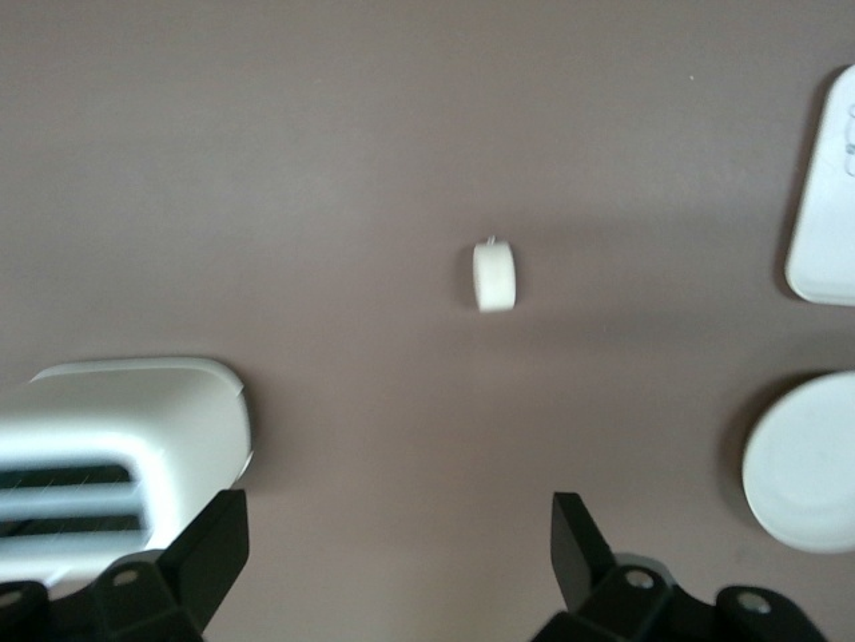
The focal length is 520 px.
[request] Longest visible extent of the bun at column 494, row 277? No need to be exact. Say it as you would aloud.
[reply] seven centimetres
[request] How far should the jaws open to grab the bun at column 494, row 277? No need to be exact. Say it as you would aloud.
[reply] four centimetres
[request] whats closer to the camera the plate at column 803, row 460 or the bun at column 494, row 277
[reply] the bun
